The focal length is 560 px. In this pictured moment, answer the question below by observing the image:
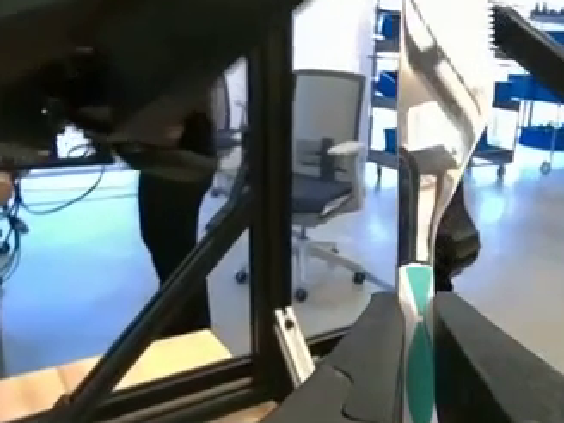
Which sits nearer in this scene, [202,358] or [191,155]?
[191,155]

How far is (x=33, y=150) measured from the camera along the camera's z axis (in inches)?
6.95

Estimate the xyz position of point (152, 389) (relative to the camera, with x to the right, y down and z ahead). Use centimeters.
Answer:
(-13.4, 18.8, 61.0)

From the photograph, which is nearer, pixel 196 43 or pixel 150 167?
pixel 196 43

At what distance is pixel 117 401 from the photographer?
59.0cm

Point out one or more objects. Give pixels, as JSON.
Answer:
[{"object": "thin teal-handled utensil", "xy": [416, 373]}]

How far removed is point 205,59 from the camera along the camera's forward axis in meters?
0.15

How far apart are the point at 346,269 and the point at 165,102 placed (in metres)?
2.97

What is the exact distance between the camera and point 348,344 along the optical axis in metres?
0.08

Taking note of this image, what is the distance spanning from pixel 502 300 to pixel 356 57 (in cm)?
193.9

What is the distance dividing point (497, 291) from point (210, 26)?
3.02 metres

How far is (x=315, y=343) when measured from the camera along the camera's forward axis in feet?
2.29

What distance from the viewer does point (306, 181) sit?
10.773ft

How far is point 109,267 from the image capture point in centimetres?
313.9

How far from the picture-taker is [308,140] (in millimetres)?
3273

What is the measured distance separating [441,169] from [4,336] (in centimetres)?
262.4

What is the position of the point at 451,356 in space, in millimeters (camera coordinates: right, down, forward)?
(25, 22, 80)

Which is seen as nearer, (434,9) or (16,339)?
(434,9)
